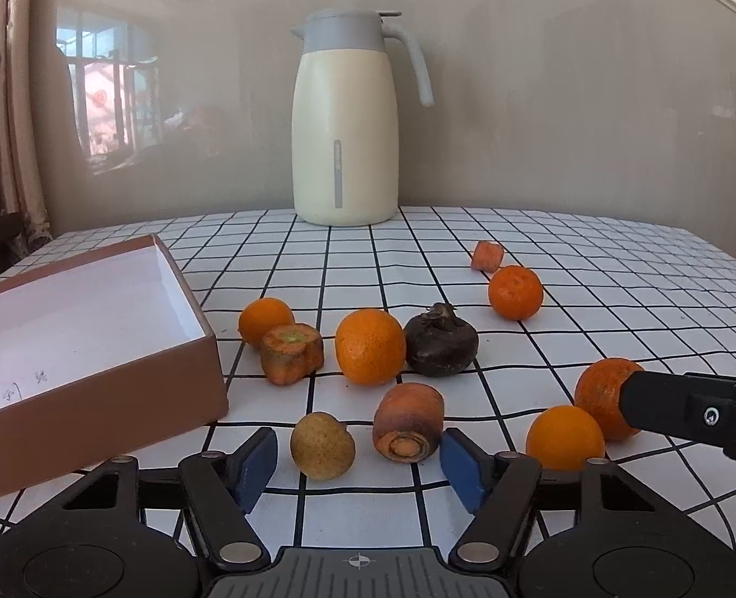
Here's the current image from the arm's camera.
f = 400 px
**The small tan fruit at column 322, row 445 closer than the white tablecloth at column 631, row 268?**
yes

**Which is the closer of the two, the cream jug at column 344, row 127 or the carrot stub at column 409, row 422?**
the carrot stub

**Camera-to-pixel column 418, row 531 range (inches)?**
5.1 in

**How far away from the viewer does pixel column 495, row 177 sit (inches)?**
23.1 in

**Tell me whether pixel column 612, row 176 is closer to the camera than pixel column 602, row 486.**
no

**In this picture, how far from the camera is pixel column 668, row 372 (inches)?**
8.4 in

